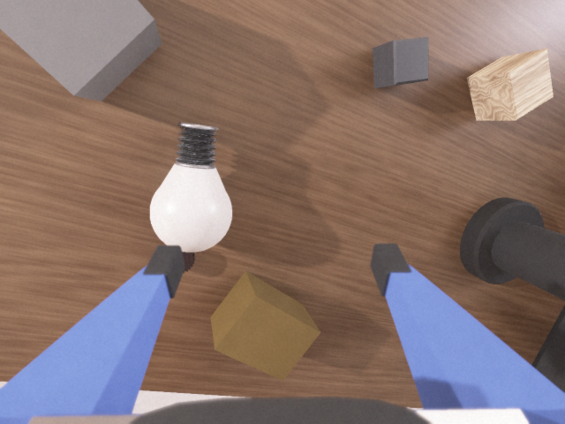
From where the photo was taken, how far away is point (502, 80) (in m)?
0.247

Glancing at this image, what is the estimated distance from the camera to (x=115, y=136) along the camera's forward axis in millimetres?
213

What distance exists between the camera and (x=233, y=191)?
24.6cm

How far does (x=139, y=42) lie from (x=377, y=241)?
0.239 metres

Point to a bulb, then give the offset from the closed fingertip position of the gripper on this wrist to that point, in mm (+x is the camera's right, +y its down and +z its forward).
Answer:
(192, 195), offset (-52, -27, 64)

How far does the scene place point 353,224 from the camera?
28.5cm

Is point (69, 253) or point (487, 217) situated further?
point (487, 217)

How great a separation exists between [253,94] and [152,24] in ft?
0.277

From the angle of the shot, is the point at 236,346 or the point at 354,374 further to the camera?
the point at 354,374

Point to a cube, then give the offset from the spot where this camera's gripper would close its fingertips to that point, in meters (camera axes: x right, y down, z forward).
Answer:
(401,62), offset (0.086, -0.123, 0.098)

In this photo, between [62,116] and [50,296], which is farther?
[50,296]

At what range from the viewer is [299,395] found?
32.1cm

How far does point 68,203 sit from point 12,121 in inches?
2.27

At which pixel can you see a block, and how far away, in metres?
(262, 327), 0.237 metres

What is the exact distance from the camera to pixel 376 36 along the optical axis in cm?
24.5

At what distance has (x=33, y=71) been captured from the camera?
19.2 cm

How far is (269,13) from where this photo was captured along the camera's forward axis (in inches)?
8.64

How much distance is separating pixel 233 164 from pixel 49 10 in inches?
5.14

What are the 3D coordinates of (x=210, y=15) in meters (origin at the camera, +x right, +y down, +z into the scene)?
(-0.047, -0.130, 0.210)

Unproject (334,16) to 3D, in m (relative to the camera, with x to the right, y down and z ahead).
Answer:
(0.038, -0.143, 0.232)
